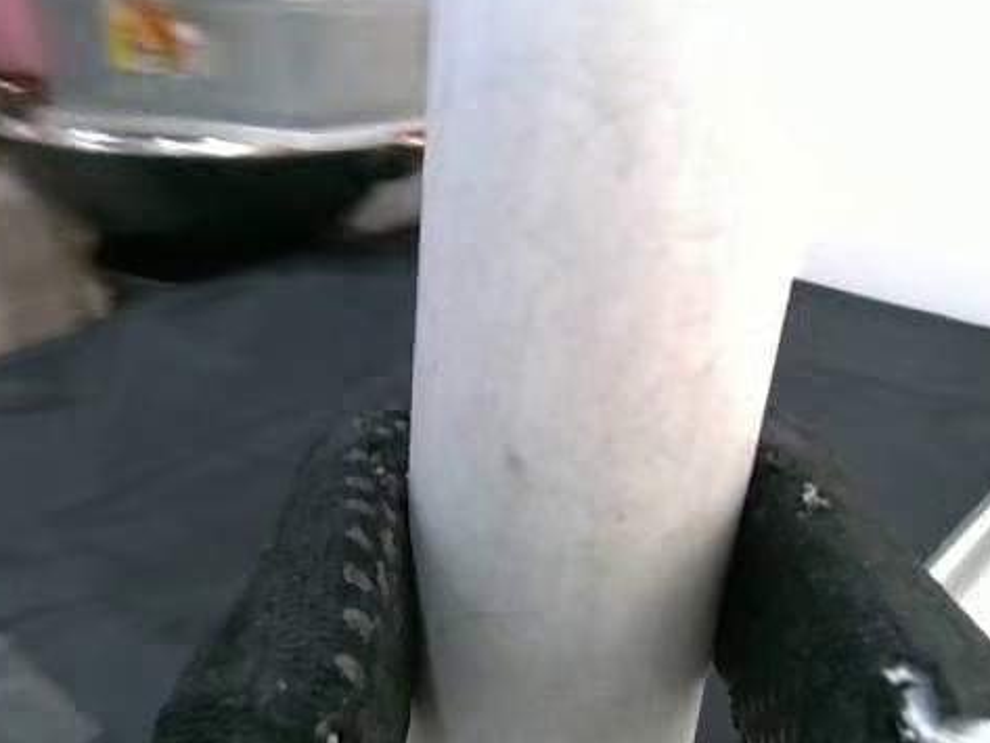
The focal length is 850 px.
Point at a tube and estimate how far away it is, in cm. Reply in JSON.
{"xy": [610, 241], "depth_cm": 6.0}
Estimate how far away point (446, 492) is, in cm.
7.3
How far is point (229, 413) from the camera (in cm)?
41.4
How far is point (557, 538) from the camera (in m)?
0.069
